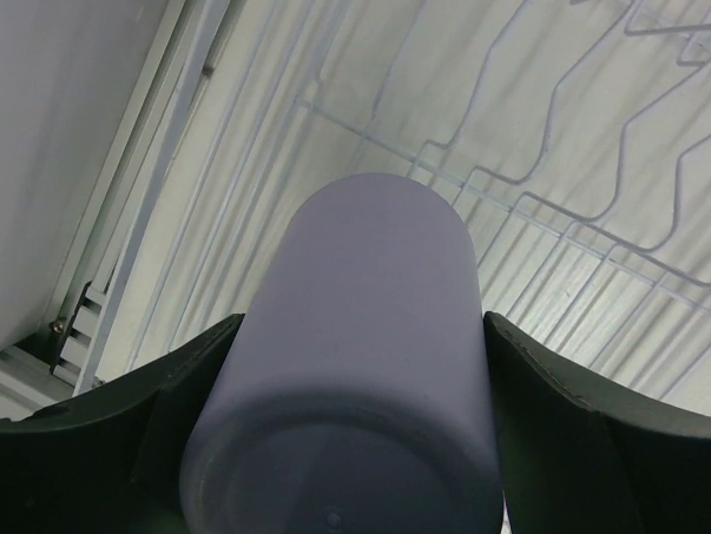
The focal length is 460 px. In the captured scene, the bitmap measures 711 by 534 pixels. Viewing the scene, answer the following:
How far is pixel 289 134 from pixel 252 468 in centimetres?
22.0

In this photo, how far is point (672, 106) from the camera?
242mm

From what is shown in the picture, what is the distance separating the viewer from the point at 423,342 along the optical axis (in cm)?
9.3

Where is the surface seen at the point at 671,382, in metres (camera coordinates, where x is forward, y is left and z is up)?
(0.288, -0.202, -0.074)

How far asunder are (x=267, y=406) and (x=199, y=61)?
24.4 centimetres

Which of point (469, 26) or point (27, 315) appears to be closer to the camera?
point (469, 26)

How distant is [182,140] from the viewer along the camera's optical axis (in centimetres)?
28.1

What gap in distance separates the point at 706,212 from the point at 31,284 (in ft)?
1.478

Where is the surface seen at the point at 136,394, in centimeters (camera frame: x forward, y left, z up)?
(8.5, 4.1, -2.4)

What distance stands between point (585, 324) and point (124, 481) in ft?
0.905

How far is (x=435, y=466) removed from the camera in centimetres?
8.0

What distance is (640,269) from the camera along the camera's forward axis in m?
0.269

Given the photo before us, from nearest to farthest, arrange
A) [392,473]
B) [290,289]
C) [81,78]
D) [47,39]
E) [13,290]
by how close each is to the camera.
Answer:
1. [392,473]
2. [290,289]
3. [47,39]
4. [81,78]
5. [13,290]

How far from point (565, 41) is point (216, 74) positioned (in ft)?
0.635

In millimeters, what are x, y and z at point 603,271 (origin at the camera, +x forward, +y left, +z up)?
(272, -148, -3)

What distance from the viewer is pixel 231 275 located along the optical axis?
302 mm

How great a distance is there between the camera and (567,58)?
242 mm

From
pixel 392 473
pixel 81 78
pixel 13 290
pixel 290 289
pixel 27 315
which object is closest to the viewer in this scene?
pixel 392 473

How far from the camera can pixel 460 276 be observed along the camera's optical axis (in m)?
0.129

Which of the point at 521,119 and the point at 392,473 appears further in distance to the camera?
the point at 521,119

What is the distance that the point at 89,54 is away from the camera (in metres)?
0.264

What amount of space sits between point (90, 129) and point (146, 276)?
10.3 cm

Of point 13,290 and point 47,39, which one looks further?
point 13,290
